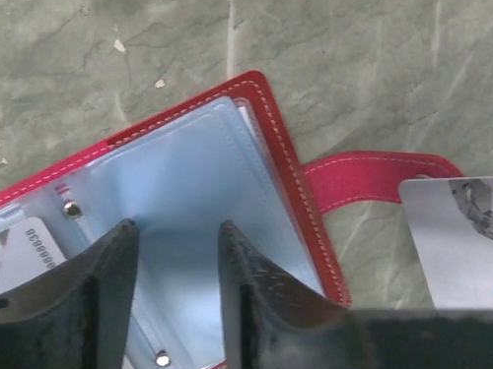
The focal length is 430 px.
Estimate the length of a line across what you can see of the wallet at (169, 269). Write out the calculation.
Actual size ≈ 9.5 cm
Opposite edges: (105, 138), (216, 365)
Apparent size = √((216 − 105)² + (365 − 138)²) = 253 px
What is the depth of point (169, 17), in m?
0.138
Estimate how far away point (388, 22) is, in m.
0.149
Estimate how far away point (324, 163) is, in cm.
15.9
